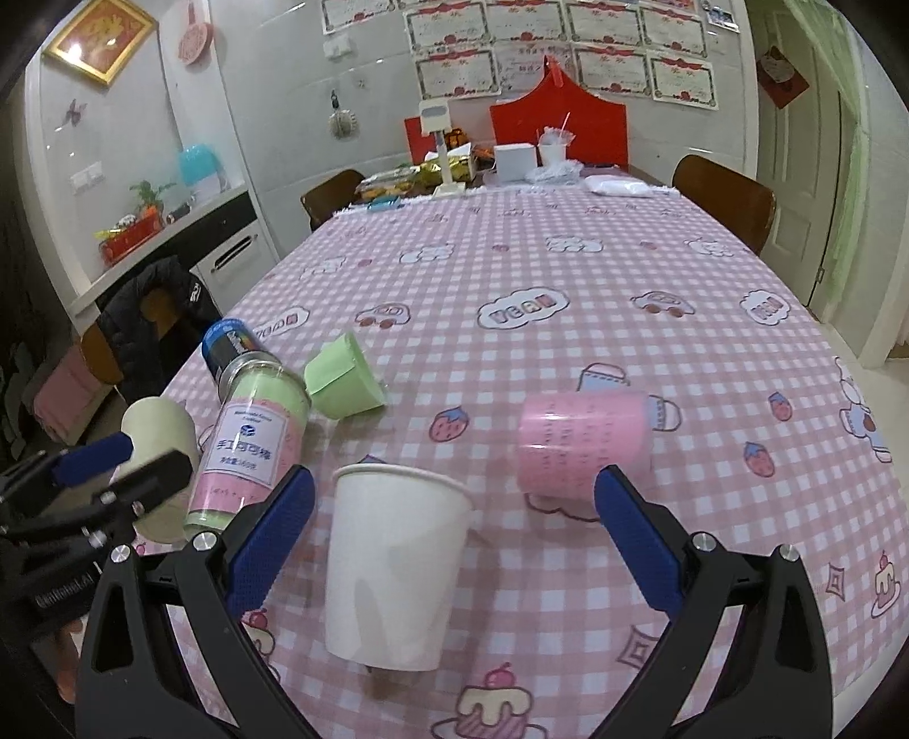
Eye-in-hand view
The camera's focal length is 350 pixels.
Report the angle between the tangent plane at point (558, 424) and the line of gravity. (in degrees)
77
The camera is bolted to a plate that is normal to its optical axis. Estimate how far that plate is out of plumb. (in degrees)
42
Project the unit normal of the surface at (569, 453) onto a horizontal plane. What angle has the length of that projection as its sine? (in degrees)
40
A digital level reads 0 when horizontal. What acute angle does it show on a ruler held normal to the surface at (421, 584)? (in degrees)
45
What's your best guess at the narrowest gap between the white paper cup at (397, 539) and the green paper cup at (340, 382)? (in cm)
8.9
